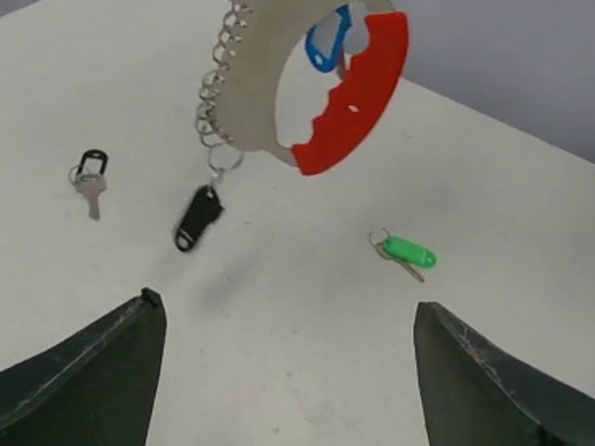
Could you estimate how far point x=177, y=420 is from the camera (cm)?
40.9 cm
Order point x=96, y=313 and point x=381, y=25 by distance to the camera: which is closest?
point x=381, y=25
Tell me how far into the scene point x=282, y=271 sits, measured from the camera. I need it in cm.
51.5 cm
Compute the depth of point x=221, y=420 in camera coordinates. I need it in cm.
41.4 cm
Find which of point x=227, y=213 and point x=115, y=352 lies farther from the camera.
point x=227, y=213
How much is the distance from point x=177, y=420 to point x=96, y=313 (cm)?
10.3 cm
